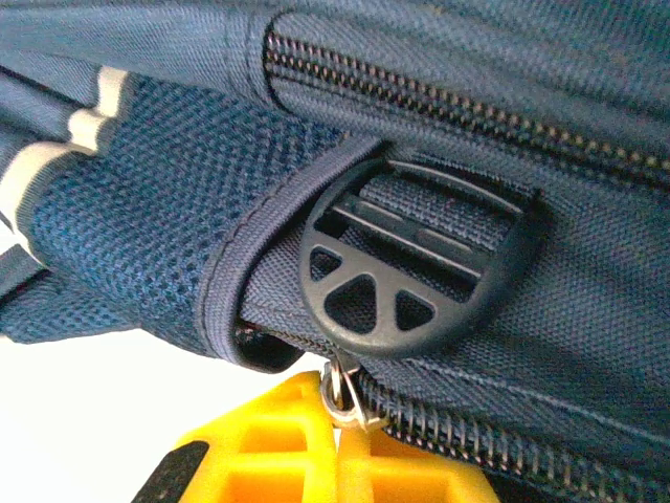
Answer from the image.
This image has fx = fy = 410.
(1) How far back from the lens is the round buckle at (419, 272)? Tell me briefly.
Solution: Approximately 7 cm.
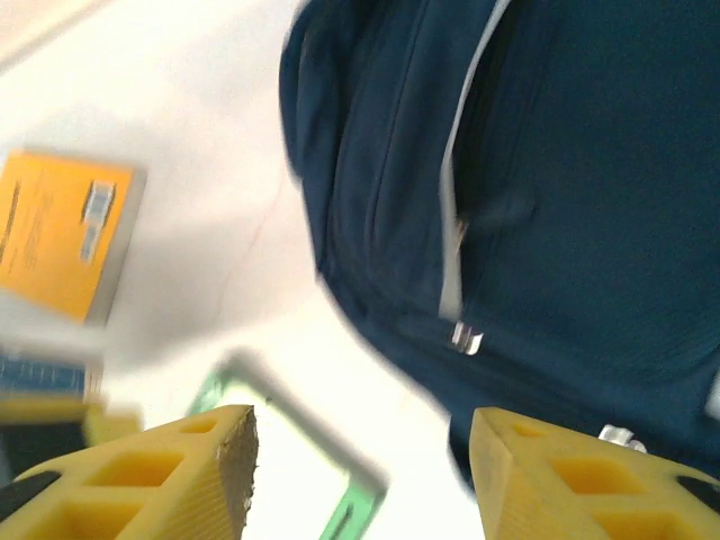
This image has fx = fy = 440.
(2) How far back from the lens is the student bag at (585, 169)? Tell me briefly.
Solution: Approximately 18 cm.
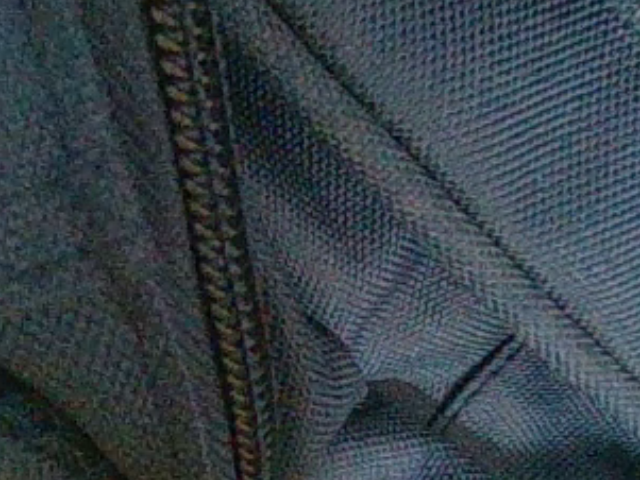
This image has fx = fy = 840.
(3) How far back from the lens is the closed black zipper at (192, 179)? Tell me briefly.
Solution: Approximately 7 cm.
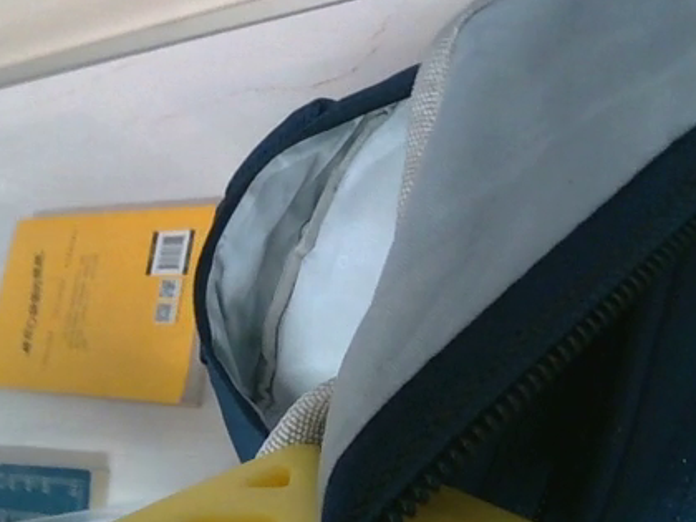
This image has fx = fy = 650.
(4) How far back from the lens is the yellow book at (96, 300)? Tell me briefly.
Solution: Approximately 48 cm.
